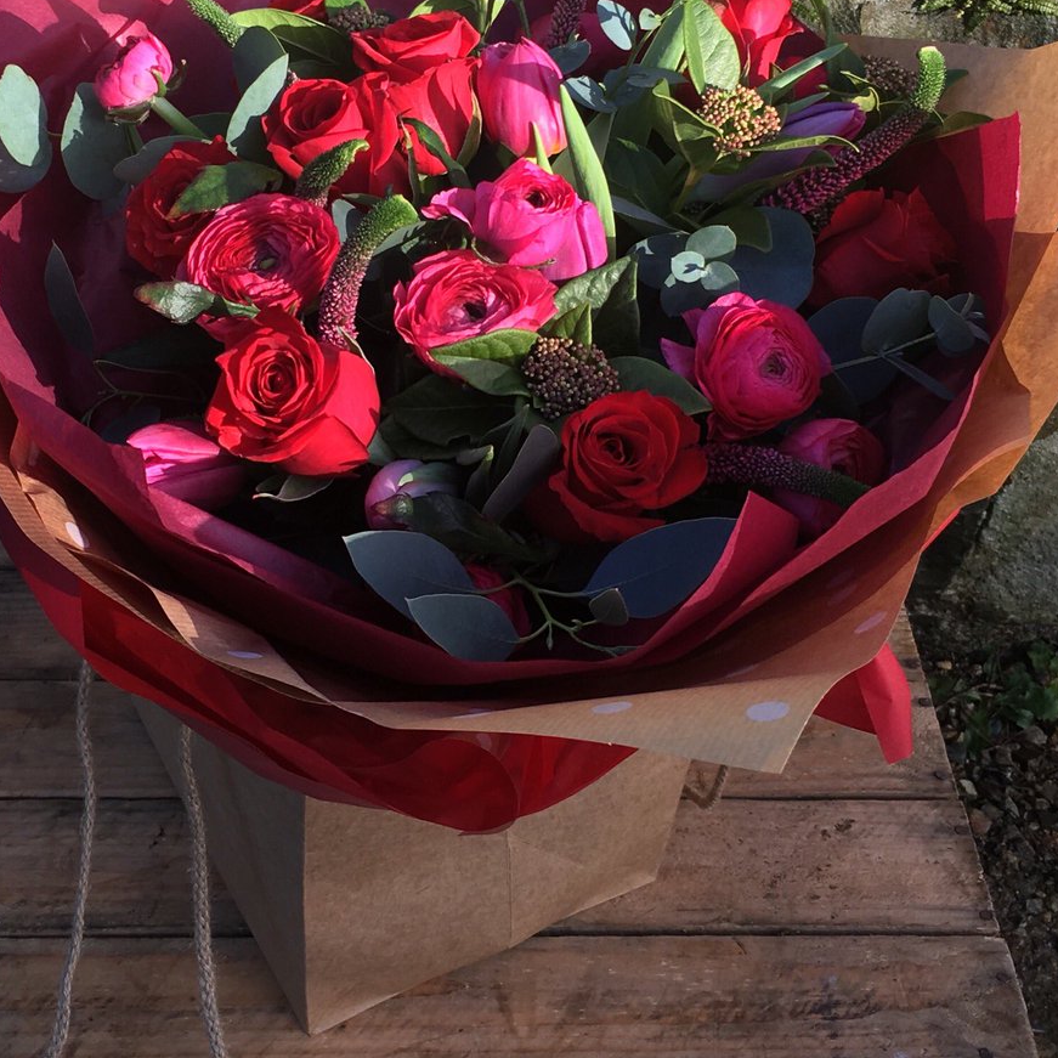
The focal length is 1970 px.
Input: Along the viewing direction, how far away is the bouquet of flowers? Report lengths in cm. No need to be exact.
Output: Maybe 64 cm.
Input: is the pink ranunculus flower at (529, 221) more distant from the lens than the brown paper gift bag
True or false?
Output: False
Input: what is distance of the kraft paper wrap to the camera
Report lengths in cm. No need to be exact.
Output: Roughly 65 cm.
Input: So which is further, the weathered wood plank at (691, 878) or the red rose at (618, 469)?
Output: The weathered wood plank is deeper.
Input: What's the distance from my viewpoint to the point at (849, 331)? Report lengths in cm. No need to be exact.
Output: Estimated at 69 cm.
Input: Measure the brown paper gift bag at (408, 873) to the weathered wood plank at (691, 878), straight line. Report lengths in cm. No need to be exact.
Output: Estimated: 18 cm.
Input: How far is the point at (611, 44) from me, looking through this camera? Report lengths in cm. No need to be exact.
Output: 74 cm.
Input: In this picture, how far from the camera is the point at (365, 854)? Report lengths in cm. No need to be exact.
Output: Estimated at 74 cm.
